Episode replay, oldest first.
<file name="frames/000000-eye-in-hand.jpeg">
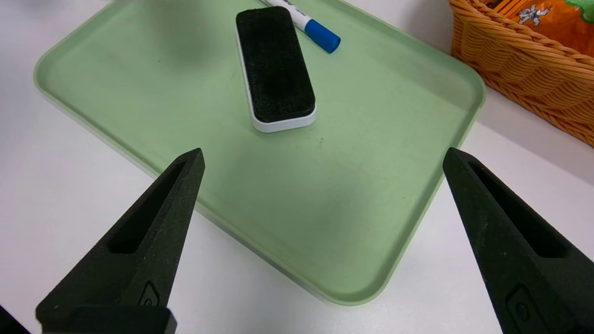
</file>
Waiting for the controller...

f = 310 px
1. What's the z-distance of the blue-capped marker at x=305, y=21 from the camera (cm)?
32.9 cm
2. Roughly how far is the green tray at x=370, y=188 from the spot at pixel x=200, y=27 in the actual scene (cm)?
24.9 cm
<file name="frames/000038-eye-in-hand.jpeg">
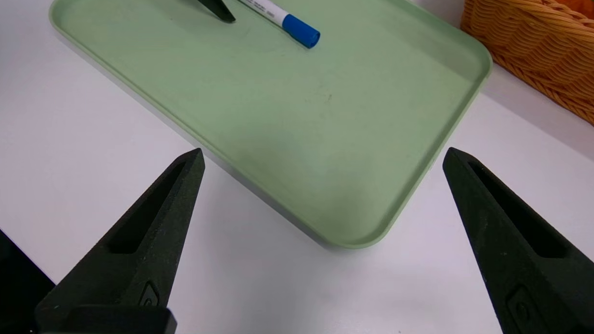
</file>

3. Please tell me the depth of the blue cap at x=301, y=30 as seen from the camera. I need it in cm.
31.1 cm
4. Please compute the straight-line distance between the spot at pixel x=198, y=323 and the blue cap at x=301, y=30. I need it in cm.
27.2 cm
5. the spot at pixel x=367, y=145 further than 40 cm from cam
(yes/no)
no
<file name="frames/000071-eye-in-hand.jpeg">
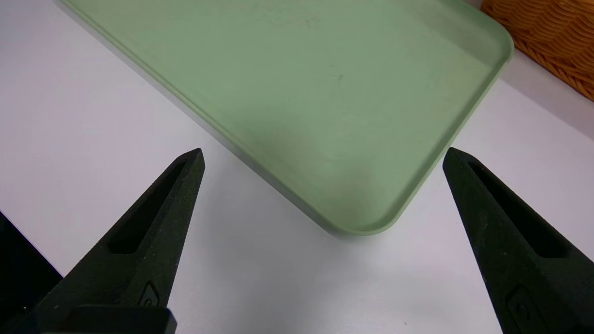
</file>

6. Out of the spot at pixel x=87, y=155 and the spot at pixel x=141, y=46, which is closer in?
the spot at pixel x=87, y=155
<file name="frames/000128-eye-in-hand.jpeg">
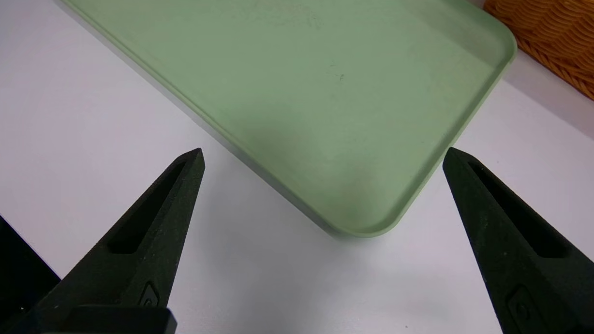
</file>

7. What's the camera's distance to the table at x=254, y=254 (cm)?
22.0 cm
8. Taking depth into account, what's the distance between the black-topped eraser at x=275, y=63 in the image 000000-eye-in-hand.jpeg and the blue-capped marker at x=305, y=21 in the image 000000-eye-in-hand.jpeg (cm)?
7.9 cm
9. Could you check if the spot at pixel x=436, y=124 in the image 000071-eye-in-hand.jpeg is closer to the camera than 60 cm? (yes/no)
yes
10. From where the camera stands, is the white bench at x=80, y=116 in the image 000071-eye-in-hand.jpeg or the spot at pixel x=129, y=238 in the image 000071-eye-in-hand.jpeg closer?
the spot at pixel x=129, y=238 in the image 000071-eye-in-hand.jpeg
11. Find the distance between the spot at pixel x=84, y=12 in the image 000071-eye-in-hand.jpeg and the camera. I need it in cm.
28.6 cm
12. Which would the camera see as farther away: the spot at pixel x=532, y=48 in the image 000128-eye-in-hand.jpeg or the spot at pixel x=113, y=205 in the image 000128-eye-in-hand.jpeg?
the spot at pixel x=532, y=48 in the image 000128-eye-in-hand.jpeg
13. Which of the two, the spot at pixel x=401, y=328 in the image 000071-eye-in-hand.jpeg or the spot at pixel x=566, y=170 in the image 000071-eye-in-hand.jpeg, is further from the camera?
the spot at pixel x=566, y=170 in the image 000071-eye-in-hand.jpeg
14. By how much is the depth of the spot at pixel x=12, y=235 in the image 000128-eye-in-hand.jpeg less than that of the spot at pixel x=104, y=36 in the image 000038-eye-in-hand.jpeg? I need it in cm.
8.7 cm
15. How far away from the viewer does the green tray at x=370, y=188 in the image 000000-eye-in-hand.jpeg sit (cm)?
27.7 cm
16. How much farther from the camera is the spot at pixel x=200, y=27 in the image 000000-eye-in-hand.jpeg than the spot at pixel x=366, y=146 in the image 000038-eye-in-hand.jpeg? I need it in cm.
6.0 cm
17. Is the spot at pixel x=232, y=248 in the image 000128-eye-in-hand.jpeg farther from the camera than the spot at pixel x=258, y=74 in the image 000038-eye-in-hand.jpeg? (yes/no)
no
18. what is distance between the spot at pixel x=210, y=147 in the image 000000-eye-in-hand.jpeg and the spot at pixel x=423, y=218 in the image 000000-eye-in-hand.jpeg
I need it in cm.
19.9 cm
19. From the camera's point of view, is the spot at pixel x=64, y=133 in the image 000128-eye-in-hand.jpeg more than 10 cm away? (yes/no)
yes
